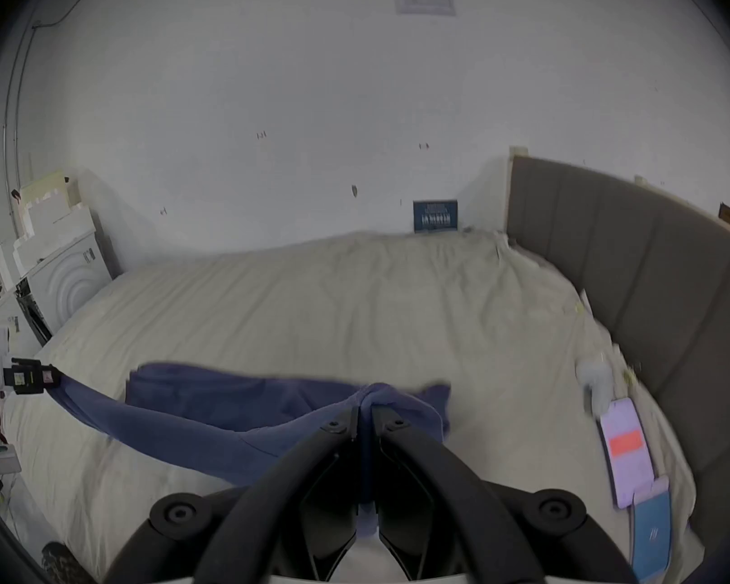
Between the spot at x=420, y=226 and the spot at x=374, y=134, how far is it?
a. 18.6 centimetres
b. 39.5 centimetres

b

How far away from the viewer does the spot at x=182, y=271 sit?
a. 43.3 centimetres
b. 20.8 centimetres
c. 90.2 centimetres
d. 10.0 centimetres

c

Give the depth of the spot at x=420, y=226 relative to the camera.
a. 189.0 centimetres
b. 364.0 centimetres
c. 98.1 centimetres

c

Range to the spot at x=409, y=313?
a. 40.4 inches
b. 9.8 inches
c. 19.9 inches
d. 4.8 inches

c

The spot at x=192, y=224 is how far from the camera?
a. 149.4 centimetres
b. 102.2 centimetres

b

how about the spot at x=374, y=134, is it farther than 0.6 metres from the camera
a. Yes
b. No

a

